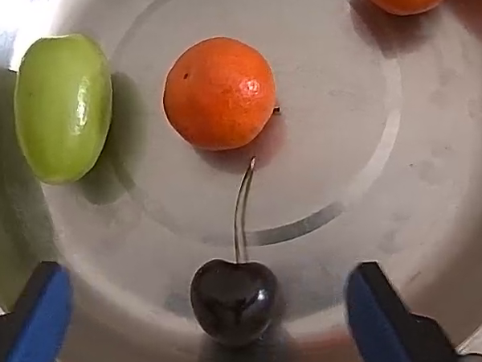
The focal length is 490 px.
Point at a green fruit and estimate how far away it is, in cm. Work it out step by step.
Location: (62, 85)
Endpoints: (60, 36), (65, 182)
Size in pixels = sqrt((65 - 60)^2 + (182 - 36)^2) = 146 px
Actual size ≈ 5.1 cm
Depth = focal length * actual size / size in pixels = 490 * 5.1 / 146 = 17.1 cm
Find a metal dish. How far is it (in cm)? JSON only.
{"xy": [428, 146], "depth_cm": 15.8}
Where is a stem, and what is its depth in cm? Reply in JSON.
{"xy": [245, 187], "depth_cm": 17.0}
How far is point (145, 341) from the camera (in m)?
0.154
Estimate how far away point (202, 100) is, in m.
0.150
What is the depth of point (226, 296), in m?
0.142
